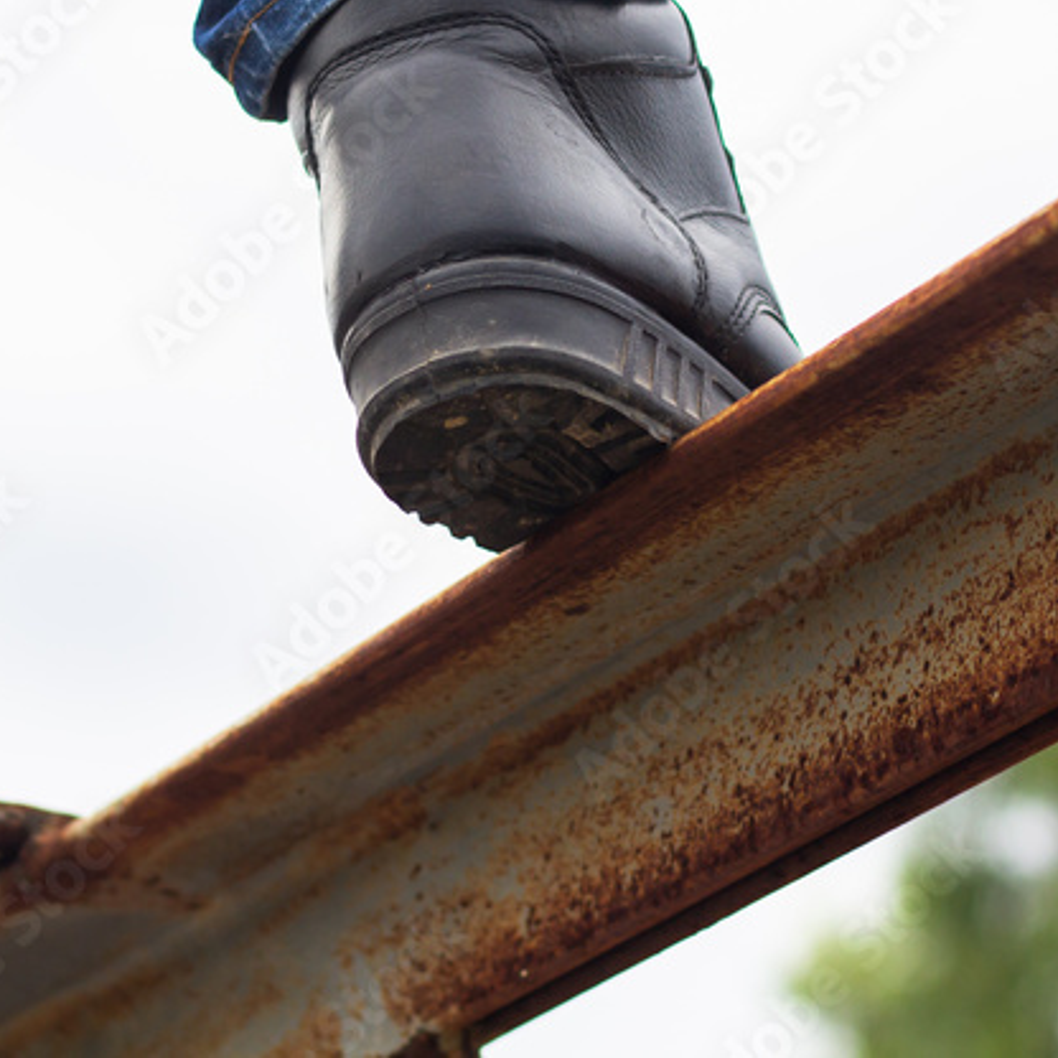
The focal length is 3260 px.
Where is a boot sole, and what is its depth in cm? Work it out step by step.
Pixel: (520, 390)
Edge pixels: (357, 405), (738, 380)
Apparent size = sqrt((738 - 357)**2 + (405 - 380)**2) = 382 px
Physical size ~ 9.2 cm
Distance from the camera = focal length * physical size / apparent size = 3260 * 9.2 / 382 = 78.5 cm
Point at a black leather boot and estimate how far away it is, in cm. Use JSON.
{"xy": [527, 232], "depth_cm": 78.7}
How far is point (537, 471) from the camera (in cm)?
79.5
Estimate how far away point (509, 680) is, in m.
0.839
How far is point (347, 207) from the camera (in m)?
0.808
